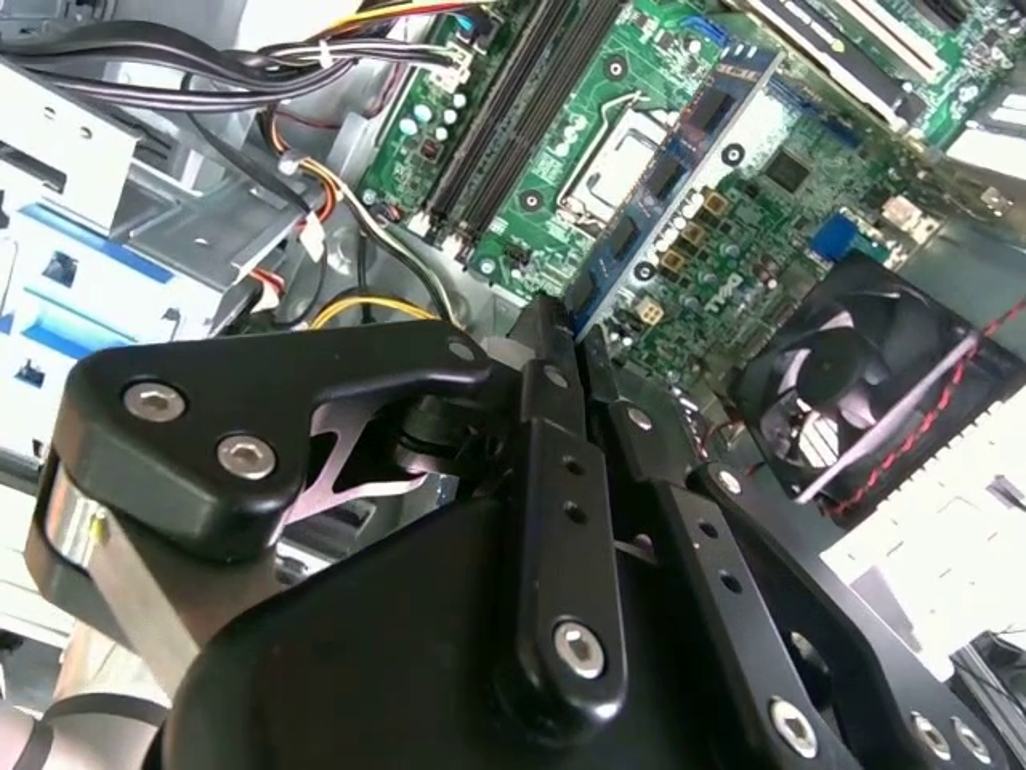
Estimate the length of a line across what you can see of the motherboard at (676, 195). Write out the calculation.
Real size: about 29.5 cm
Endpoints: (363, 195), (1002, 195)
Apparent size = 1002 - 363 = 639 px
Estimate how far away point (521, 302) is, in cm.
36.8
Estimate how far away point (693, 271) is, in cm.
35.5
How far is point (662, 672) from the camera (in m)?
0.076
